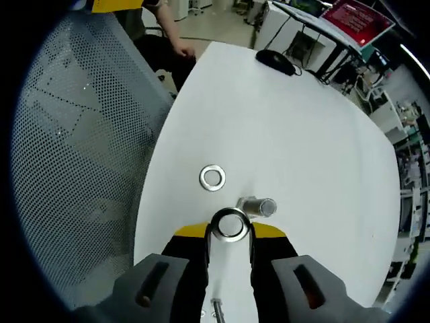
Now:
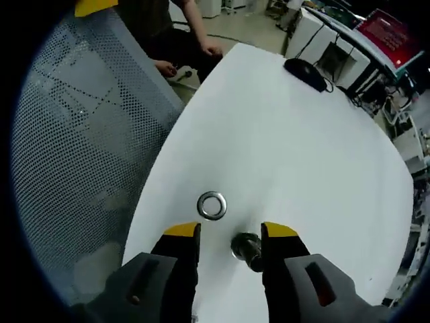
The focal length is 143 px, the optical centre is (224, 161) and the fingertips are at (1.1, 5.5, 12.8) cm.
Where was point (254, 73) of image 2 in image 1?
[231, 66]
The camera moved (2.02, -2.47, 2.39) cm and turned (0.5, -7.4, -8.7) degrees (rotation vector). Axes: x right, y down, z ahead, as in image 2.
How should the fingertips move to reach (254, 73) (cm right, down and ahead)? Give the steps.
In image 1: (231, 66)
Lens distortion: too large to triangulate
Depth by eye ≈ 24.6 cm
Right of the camera ≈ 6.2 cm
Down from the camera ≈ -18.1 cm
Offset = (right, down, depth) − fingertips = (6.2, -18.1, 24.6) − (1.1, 5.5, 12.8) = (5.1, -23.6, 11.8) cm
Is that point where the fingertips would close? no
